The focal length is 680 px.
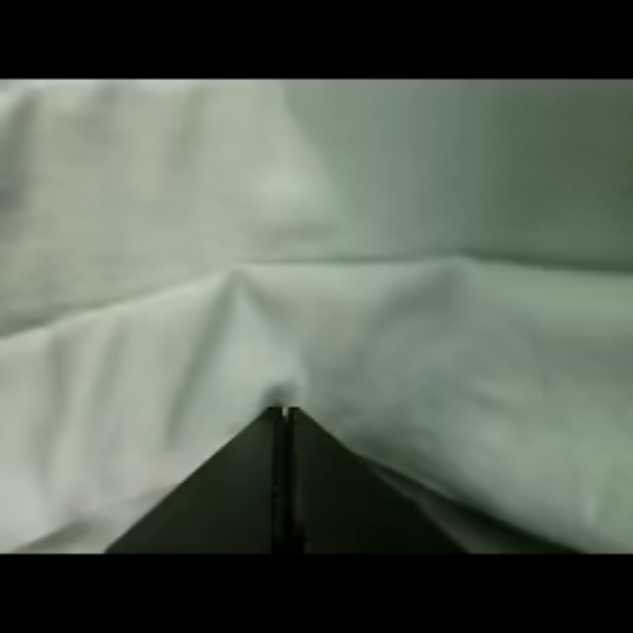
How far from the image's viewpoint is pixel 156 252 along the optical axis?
0.19 m

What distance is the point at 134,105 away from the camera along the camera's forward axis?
0.18m

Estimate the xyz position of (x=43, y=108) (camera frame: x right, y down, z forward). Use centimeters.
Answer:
(-6.1, -5.4, 16.6)

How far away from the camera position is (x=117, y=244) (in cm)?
18.5

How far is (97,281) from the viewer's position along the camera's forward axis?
0.18 metres

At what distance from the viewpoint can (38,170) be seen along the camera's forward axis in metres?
0.17

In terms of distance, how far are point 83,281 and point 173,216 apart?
0.03 meters

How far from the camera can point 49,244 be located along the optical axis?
17.7 cm

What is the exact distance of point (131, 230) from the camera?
18.6cm

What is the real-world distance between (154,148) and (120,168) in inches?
0.43

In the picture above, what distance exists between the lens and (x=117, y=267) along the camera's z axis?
0.19m

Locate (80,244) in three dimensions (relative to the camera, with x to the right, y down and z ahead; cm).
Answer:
(-5.7, -2.2, 18.0)

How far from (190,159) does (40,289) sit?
54 millimetres

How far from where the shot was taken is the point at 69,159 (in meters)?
0.17

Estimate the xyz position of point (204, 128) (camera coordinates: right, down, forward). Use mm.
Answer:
(-25, -56, 190)

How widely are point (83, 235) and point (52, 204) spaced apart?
1.1cm
